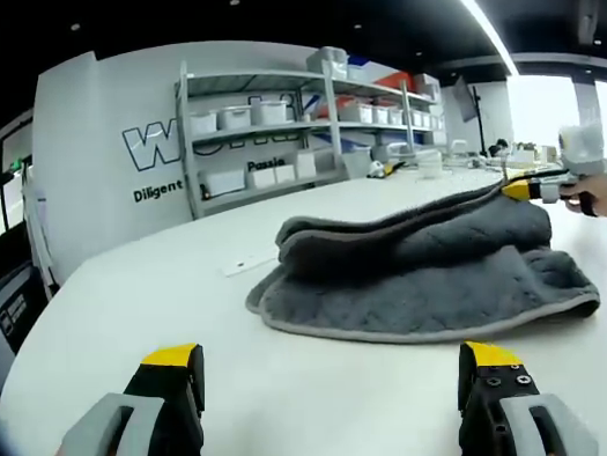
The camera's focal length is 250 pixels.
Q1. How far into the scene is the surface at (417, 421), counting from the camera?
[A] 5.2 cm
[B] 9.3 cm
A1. B

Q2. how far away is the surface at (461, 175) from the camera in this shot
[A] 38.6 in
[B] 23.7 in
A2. A

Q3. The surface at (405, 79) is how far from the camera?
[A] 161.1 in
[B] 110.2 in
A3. A

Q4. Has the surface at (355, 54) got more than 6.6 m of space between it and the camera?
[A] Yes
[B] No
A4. B

